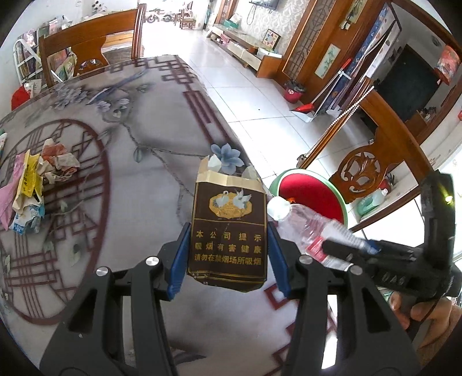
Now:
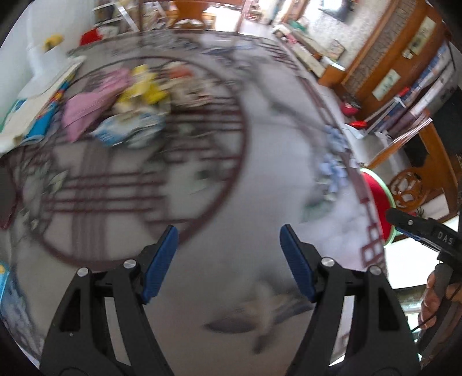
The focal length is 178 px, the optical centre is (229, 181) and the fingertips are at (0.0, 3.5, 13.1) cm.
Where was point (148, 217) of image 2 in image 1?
[54, 286]
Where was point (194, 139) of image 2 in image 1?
[68, 214]
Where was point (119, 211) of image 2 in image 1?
[40, 283]
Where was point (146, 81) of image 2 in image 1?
[28, 171]
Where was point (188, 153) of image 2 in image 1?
[65, 230]
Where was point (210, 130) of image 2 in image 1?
[79, 201]
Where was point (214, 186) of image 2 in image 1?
[84, 257]
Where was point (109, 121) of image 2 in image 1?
[16, 215]
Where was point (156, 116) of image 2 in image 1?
[36, 206]
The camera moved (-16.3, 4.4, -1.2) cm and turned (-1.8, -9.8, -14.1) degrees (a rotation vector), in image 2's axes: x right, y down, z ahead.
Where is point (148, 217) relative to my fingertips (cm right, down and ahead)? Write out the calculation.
Same point in image 1: (54, 286)
Lens distortion: too large to triangulate
Depth by eye ≈ 17.6 cm
Right of the camera ≈ -8.8 cm
Down from the camera ≈ 3.9 cm
From the fingertips = (right, down, depth) - fingertips = (-8.8, 3.9, 17.6) - (0.0, 3.5, 13.1) = (-8.8, 0.4, 4.5) cm
Would the fingertips close on that exact spot? no
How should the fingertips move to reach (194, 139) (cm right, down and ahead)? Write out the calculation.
Same point in image 1: (68, 214)
Lens distortion: too large to triangulate
Depth by eye ≈ 23.0 cm
Right of the camera ≈ -4.8 cm
Down from the camera ≈ -5.6 cm
From the fingertips = (right, down, depth) - fingertips = (-4.8, -5.6, 23.0) - (0.0, 3.5, 13.1) = (-4.8, -9.1, 9.9) cm
Would the fingertips close on that exact spot? no
